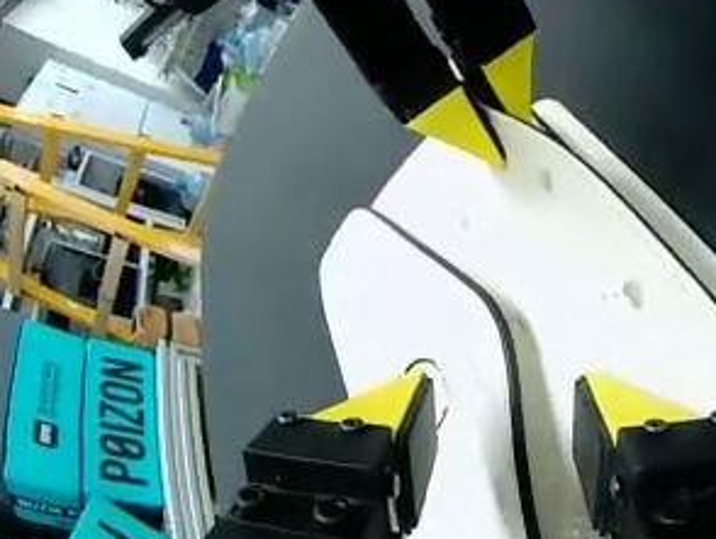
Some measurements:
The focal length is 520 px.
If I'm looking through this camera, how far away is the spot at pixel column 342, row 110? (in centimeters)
Roughly 39.8 cm.
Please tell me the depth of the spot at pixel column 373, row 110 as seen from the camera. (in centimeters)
Close to 34.8 cm.
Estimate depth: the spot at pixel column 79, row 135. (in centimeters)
Roughly 159.2 cm.
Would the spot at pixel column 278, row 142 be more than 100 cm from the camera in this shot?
No.
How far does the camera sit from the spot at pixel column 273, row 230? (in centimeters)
I'd estimate 47.2 cm.
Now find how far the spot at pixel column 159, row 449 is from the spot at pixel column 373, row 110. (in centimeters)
Somewhere around 83.6 cm.
